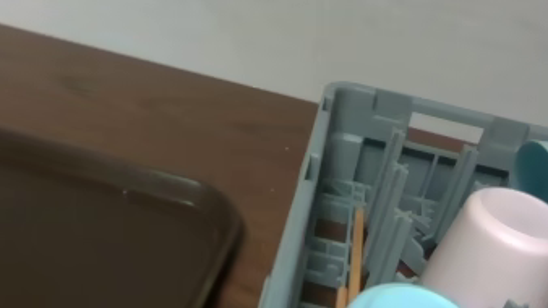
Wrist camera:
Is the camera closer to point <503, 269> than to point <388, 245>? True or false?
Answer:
true
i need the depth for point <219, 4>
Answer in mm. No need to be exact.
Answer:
596 millimetres
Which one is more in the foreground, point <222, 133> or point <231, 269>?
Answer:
point <231, 269>
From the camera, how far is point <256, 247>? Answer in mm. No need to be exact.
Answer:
380 millimetres
